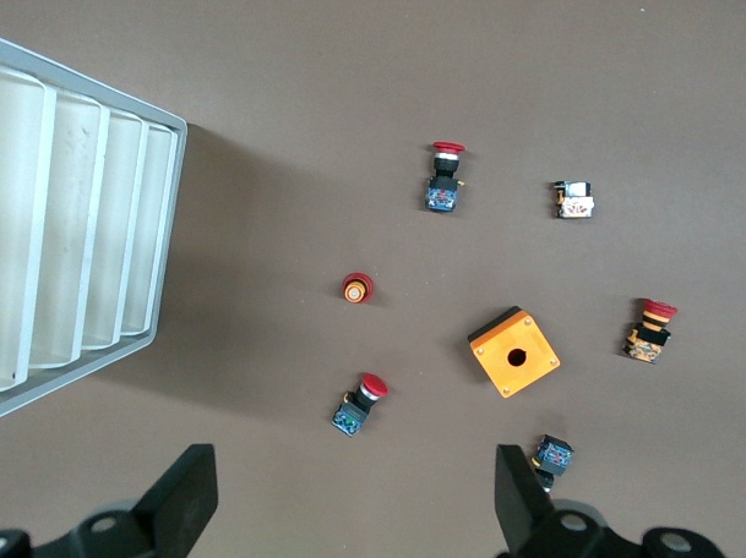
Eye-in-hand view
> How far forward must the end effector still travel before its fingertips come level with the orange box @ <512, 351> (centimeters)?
38.8 cm.
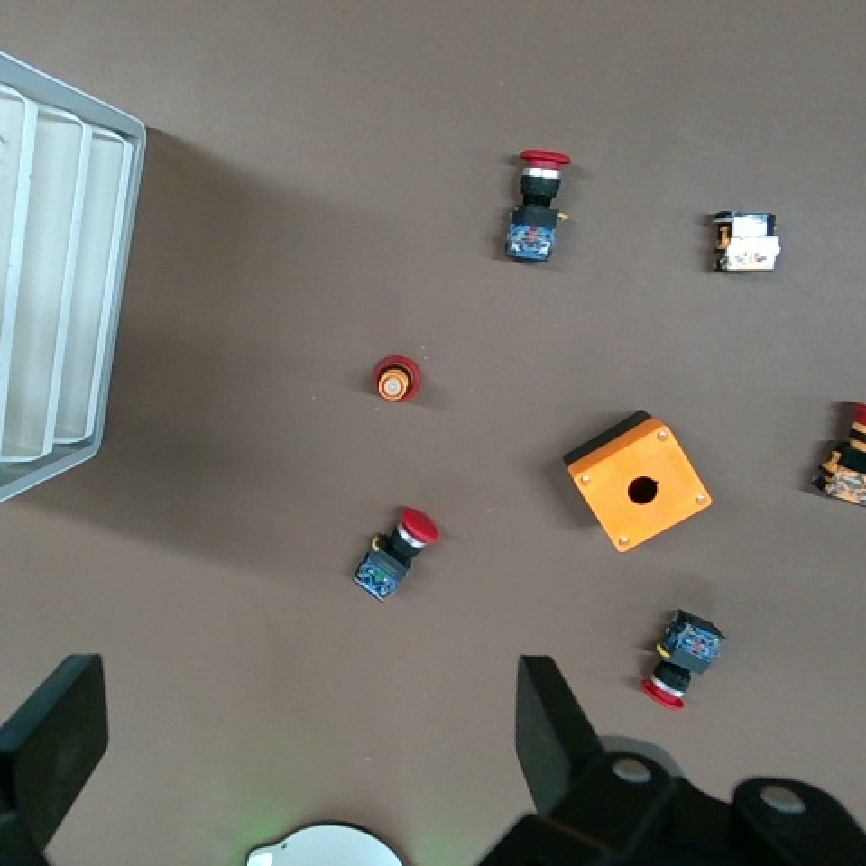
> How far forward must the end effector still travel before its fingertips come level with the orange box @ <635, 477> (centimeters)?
35.8 cm.
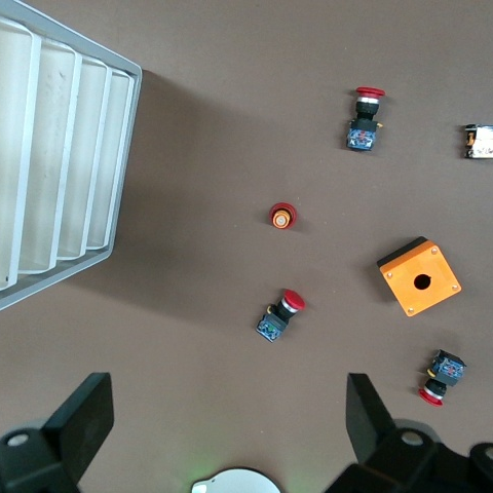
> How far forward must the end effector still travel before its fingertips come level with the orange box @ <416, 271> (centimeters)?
35.3 cm.
